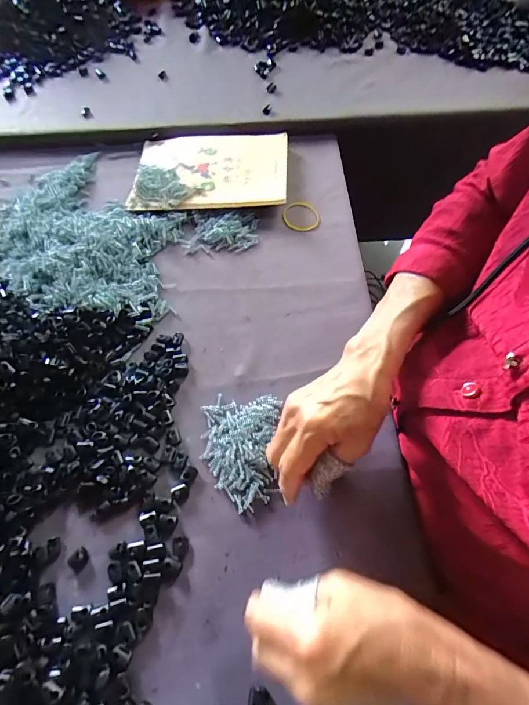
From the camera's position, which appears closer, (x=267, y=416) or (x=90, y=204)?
(x=267, y=416)

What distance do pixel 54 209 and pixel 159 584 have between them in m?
0.449

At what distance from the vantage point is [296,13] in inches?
24.98

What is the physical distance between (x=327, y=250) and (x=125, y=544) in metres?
0.370

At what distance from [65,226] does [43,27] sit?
0.483 metres

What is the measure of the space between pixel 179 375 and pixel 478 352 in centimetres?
26.8

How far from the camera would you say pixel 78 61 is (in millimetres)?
637

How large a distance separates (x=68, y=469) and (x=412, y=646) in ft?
0.949

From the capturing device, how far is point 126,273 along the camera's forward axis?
1.424 feet

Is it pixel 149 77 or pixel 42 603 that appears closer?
pixel 42 603

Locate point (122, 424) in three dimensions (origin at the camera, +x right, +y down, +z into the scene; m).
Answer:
(-0.135, 0.068, 0.351)

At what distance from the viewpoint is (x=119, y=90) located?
0.639 meters

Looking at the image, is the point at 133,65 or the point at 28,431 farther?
the point at 133,65

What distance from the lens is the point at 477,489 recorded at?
0.244m

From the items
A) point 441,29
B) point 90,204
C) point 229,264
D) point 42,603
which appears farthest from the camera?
point 441,29

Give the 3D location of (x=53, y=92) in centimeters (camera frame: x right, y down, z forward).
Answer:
(-35.7, -43.9, 62.3)

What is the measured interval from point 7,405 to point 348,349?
317 millimetres

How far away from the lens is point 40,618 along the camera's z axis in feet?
0.931

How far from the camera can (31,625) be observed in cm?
27.8

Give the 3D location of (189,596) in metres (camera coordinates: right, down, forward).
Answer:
(-0.059, 0.191, 0.289)

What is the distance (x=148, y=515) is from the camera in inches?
12.37

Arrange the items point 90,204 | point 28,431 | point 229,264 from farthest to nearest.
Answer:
point 90,204, point 229,264, point 28,431

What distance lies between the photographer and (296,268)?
43.7 cm
